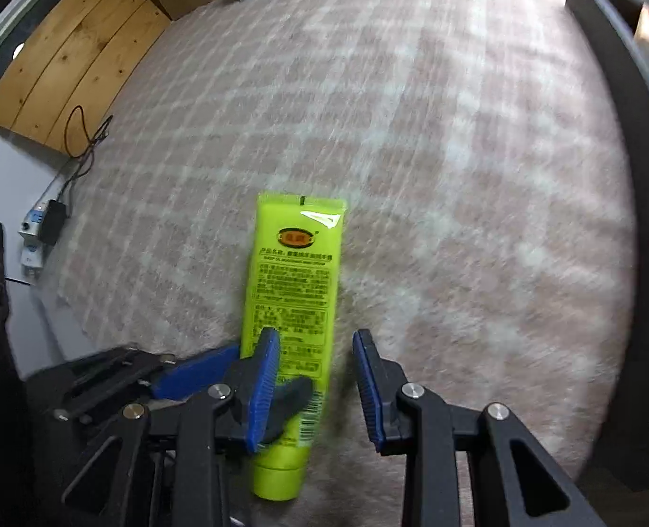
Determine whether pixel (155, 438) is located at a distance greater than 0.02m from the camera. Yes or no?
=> Yes
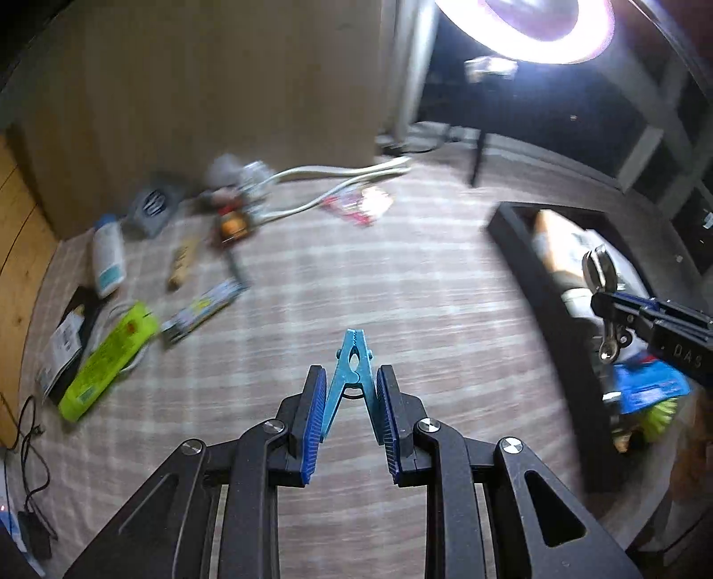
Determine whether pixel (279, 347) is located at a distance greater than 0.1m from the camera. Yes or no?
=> Yes
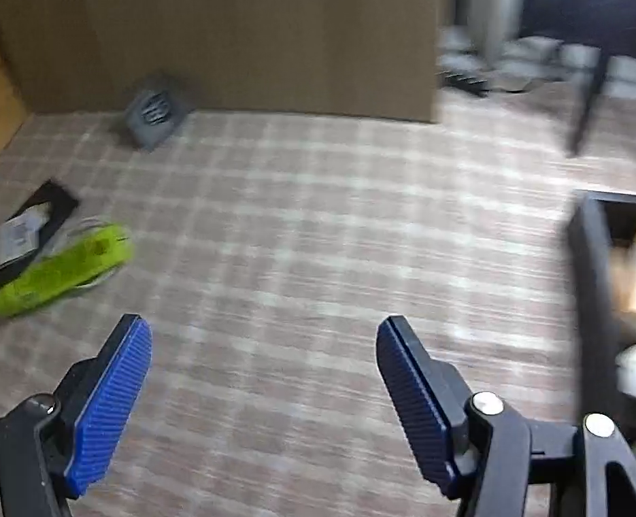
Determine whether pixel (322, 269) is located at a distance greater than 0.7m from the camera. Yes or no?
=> No
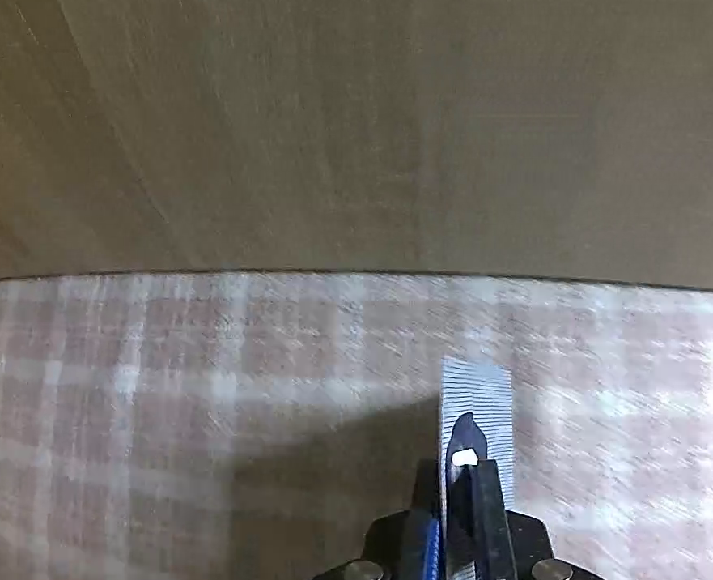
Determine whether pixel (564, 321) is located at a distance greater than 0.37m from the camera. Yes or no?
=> No
